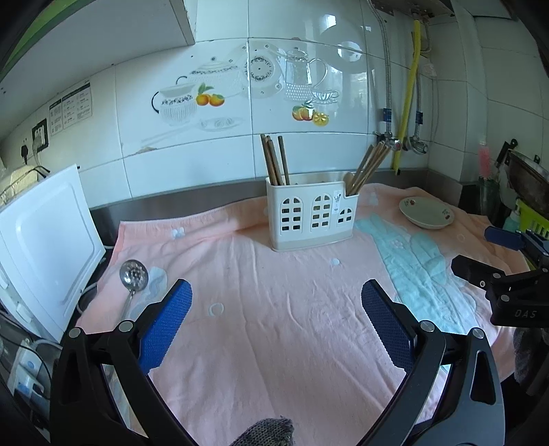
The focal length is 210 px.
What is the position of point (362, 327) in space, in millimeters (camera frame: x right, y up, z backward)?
(125, -154, -263)

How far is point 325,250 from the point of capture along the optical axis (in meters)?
0.43

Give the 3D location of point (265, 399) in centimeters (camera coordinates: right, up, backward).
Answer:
(-1.3, -20.4, -17.9)

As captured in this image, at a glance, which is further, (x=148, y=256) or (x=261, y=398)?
(x=148, y=256)

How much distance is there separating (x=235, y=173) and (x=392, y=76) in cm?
56.1

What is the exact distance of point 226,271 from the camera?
1.260 feet

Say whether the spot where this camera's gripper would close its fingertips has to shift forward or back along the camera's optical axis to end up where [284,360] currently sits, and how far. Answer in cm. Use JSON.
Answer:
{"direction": "forward", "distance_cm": 9.8}

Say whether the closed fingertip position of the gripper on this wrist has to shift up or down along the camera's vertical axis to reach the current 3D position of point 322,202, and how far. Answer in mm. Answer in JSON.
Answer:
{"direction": "up", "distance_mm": 72}

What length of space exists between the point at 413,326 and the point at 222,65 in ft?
1.74

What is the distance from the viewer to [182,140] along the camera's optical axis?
42.9 cm

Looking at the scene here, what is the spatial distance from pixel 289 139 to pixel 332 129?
122 millimetres

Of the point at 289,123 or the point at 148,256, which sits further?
the point at 289,123

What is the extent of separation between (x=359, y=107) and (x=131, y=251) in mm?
700

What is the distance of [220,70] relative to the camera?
0.37 meters

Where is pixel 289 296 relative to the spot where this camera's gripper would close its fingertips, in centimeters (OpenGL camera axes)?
(2.1, -8.6, -19.8)

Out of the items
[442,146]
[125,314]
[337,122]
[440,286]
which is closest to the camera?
[125,314]

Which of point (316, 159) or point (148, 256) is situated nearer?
point (148, 256)

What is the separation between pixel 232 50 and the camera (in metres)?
0.35

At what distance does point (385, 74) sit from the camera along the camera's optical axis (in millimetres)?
454

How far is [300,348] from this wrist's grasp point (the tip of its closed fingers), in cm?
17.7

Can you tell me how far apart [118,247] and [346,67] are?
75.6 centimetres

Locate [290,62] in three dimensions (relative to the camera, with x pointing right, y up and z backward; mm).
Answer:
(33, 382, -400)

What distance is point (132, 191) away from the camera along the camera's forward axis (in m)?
0.44

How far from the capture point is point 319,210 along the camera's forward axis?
16.19 inches

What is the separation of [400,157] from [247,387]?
0.73 m

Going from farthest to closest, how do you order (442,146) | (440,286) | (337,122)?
(442,146) → (337,122) → (440,286)

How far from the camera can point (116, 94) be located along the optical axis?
32.0cm
